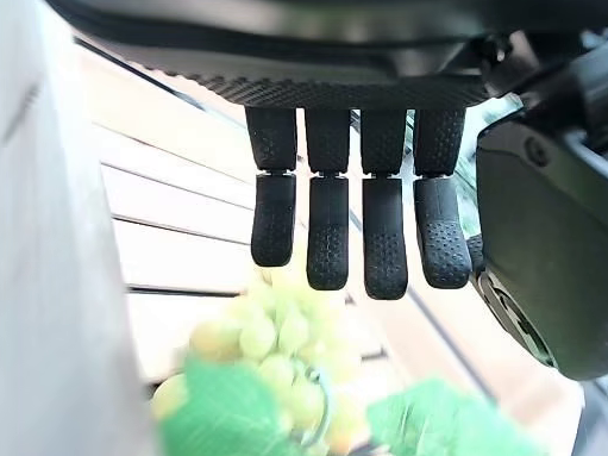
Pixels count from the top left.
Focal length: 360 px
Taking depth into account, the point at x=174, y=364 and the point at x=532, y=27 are 213mm apart.
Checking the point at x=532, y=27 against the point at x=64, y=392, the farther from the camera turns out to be the point at x=64, y=392.
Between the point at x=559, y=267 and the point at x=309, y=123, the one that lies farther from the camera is the point at x=309, y=123.
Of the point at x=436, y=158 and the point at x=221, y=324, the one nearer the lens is the point at x=436, y=158.
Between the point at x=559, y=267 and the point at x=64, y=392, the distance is 141mm.
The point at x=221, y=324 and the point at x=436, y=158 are 160mm apart.
